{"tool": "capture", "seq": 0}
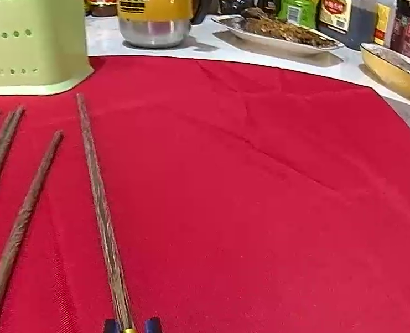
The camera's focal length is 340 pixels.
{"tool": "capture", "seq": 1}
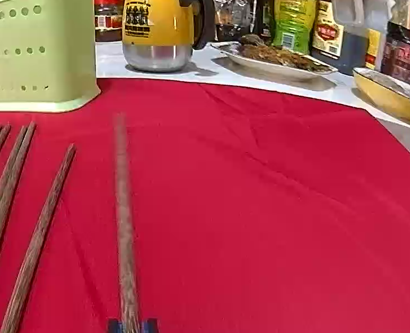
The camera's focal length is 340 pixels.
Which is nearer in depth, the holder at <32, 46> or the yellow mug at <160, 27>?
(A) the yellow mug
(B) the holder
(B) the holder
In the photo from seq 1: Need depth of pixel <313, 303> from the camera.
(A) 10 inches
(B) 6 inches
(B) 6 inches
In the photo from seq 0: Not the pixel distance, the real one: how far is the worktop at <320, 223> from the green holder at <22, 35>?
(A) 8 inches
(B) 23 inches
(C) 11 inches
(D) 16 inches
(C) 11 inches
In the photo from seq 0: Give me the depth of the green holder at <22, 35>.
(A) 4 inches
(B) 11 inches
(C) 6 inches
(B) 11 inches
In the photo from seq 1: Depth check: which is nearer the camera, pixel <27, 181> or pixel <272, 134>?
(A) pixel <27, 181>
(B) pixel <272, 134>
(A) pixel <27, 181>
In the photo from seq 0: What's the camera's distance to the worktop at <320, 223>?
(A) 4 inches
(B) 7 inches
(B) 7 inches
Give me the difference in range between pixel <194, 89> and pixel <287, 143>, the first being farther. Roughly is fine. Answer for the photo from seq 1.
4 inches
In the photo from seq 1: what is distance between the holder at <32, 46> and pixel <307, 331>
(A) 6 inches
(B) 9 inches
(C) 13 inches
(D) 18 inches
(C) 13 inches
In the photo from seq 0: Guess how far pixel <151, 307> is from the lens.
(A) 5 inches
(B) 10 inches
(A) 5 inches
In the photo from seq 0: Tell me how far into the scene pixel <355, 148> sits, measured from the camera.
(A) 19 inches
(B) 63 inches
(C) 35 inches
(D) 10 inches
(D) 10 inches
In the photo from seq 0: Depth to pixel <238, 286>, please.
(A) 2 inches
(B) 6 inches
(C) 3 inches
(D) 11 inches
(B) 6 inches
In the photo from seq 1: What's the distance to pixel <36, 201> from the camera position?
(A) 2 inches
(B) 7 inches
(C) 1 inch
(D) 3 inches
(B) 7 inches
